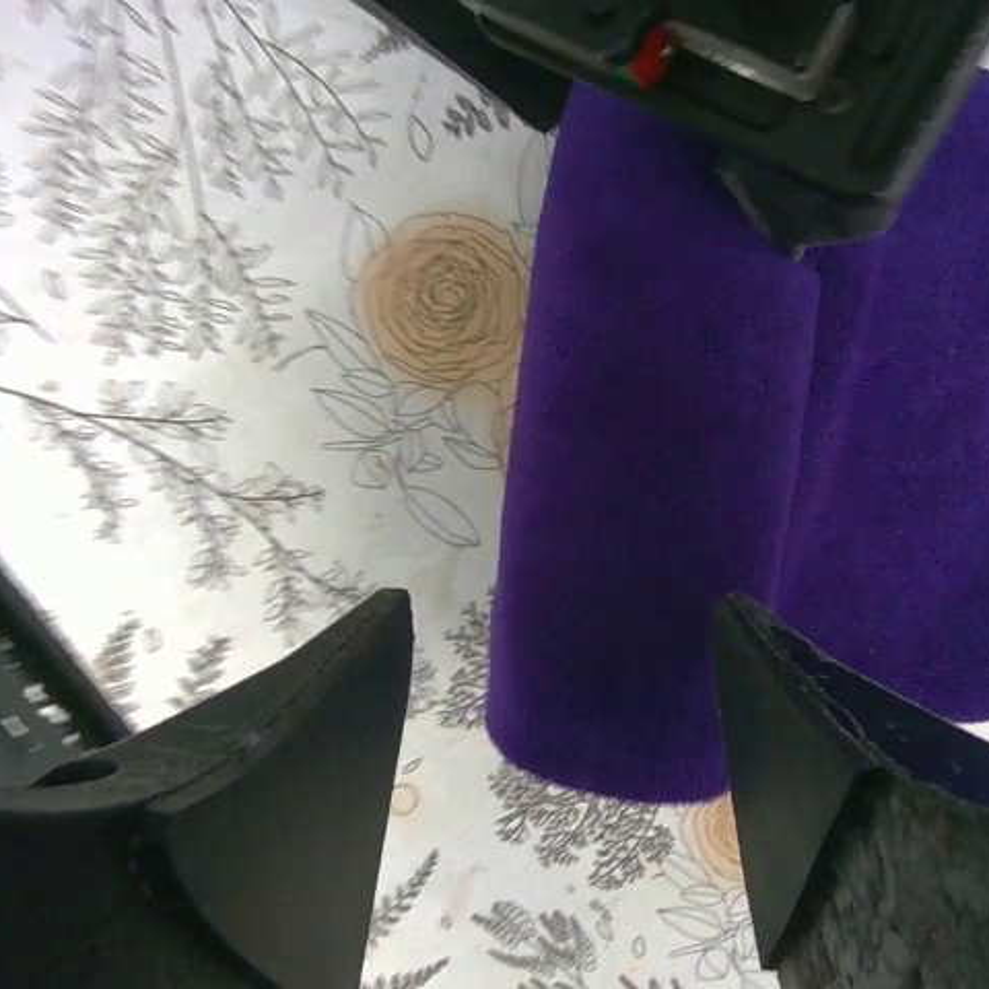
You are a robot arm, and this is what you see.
the purple towel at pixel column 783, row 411 z distance from camera	0.160 meters
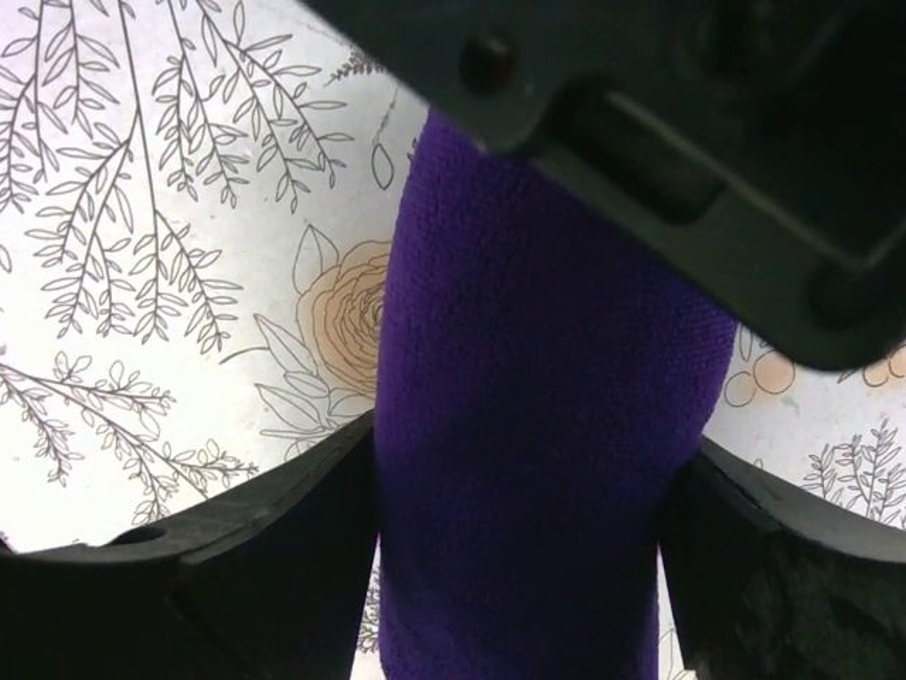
the purple towel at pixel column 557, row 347 z distance from camera	0.092 meters
